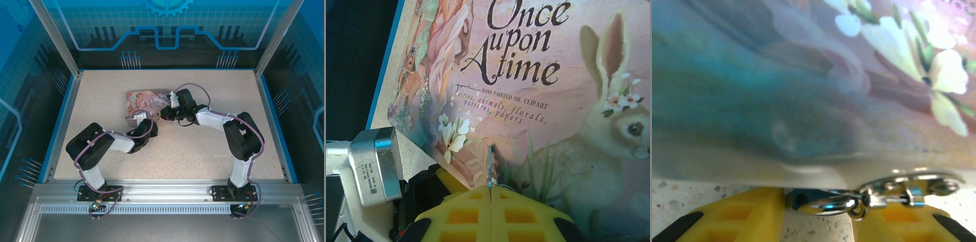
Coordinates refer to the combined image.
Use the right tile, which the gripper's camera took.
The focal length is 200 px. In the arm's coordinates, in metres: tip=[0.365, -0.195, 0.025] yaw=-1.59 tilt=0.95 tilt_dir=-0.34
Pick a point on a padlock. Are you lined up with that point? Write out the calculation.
Padlock: at (801, 198)
Going straight down, the gripper lands at: (816, 192)
Gap right in the image ≈ -0.008 m
Gap up in the image ≈ -0.002 m
Image right, in the arm's axes = (cos(yaw), sin(yaw)) = (cos(-1.59), sin(-1.59)) = (-0.019, -1.000)
Image up, in the arm's axes = (-sin(yaw), cos(yaw)) = (1.000, -0.019)
Move = gap right · image right + gap up · image up = -0.008 · (-0.019, -1.000) + (-0.002) · (1.000, -0.019) = (-0.002, 0.008) m
Target = tip + move = (0.365, -0.195) + (-0.002, 0.008) = (0.363, -0.187) m
Length of the move = √((-0.002)² + 0.008²) = 0.008 m
Lined up (within 0.02 m)? 0.008 < 0.02, so yes
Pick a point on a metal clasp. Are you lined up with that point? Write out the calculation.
Metal clasp: at (910, 188)
Going straight down, the gripper lands at: (816, 192)
Gap right in the image ≈ 0.013 m
Gap up in the image ≈ -0.001 m
Image right, in the arm's axes = (cos(yaw), sin(yaw)) = (cos(-1.59), sin(-1.59)) = (-0.019, -1.000)
Image up, in the arm's axes = (-sin(yaw), cos(yaw)) = (1.000, -0.019)
Move = gap right · image right + gap up · image up = 0.013 · (-0.019, -1.000) + (-0.001) · (1.000, -0.019) = (-0.001, -0.013) m
Target = tip + move = (0.365, -0.195) + (-0.001, -0.013) = (0.364, -0.208) m
Length of the move = √((-0.001)² + (-0.013)²) = 0.013 m
Lined up (within 0.02 m)? 0.013 < 0.02, so yes
